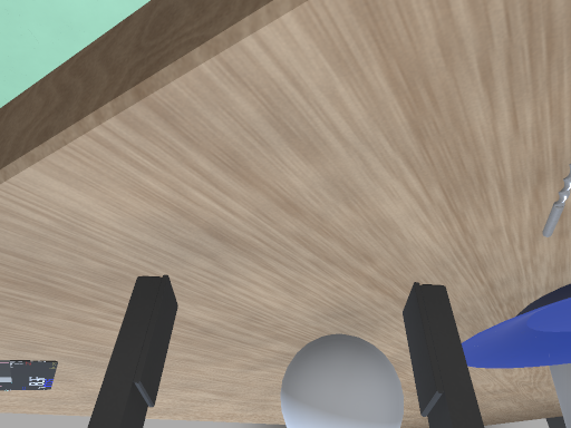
the point at (x=350, y=147) depth from viewpoint (centimeters): 10.1
closest between the card seen at (x=27, y=375) and the ball seen at (x=341, y=386): ball
farther object (the point at (x=112, y=87) | the point at (x=184, y=356)): point at (x=184, y=356)
estimated 3D distance, the card seen at (x=27, y=375) to the ball seen at (x=341, y=386) (centimeters): 19.4
lens-to-point at (x=399, y=278) distance (centimeters): 17.9
distance the point at (x=500, y=260) to the point at (x=255, y=103) (centimeters): 13.3
closer to camera (the point at (x=500, y=260) vs the point at (x=255, y=103)): point at (x=255, y=103)
